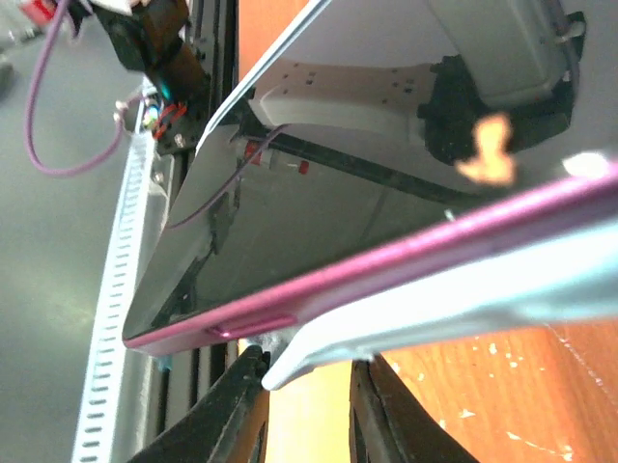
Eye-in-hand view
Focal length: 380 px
Depth-wise, of the surface at (107, 419) and the surface at (44, 184), the nearer is the surface at (107, 419).
The Euclidean distance from the surface at (263, 407) to the surface at (44, 184) measures 55.2 cm.
Measured from the camera, the surface at (429, 362) is 27.4 cm away.
Taking depth into account, the surface at (107, 419) and the surface at (247, 396) are 33.7 cm apart.
Looking at the surface at (263, 407) and the surface at (49, 48), what sits nearer the lens is the surface at (263, 407).
The camera's distance to the surface at (179, 398) is greater than its distance to the surface at (247, 396) by 24.8 cm.
A string stretched from the surface at (49, 48) to the surface at (179, 398) would measure 37.3 cm.
